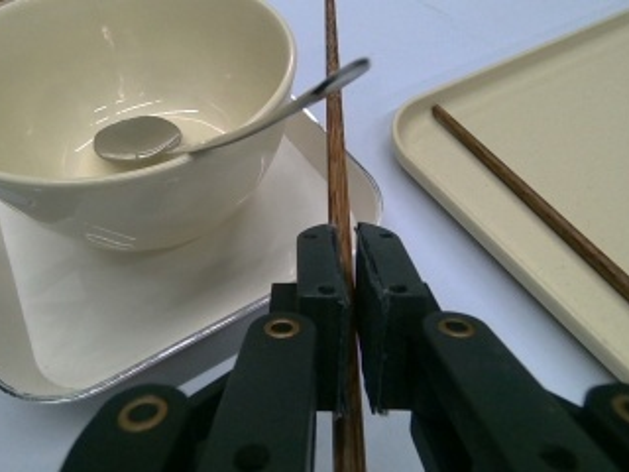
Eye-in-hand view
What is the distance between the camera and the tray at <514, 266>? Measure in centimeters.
It's about 16.5 centimeters away.
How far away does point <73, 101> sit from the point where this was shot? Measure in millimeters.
Point <73, 101> sits about 183 millimeters away.
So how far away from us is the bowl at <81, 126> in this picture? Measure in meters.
Around 0.186 meters.
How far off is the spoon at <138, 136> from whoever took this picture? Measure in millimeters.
Estimated at 187 millimeters.
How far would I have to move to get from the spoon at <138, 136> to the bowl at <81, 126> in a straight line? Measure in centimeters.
I'd say 2.6 centimeters.
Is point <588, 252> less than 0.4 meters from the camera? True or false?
True
